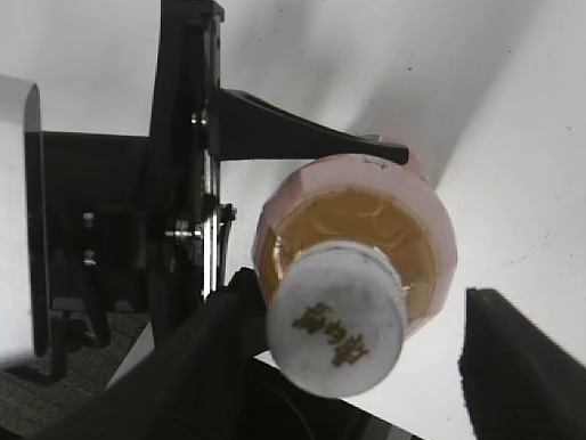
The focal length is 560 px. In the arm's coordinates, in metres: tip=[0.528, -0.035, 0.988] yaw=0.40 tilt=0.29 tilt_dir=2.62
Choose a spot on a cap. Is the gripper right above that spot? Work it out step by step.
Cap: at (334, 318)
Where the gripper would land: (353, 332)
Error right in the image ≈ -0.002 m
Error up in the image ≈ 0.006 m
Image right, in the arm's axes = (cos(yaw), sin(yaw)) = (cos(0.40), sin(0.40)) = (0.921, 0.389)
Image up, in the arm's axes = (-sin(yaw), cos(yaw)) = (-0.389, 0.921)
Move = error right × image right + error up × image up = -0.002 × (0.921, 0.389) + 0.006 × (-0.389, 0.921) = (-0.004, 0.005) m
New position = tip + move = (0.528, -0.035) + (-0.004, 0.005) = (0.524, -0.030) m
Distance to move = √((-0.004)² + 0.005²) = 0.006 m
Lined up (within 0.02 m)? 0.006 < 0.02, so yes
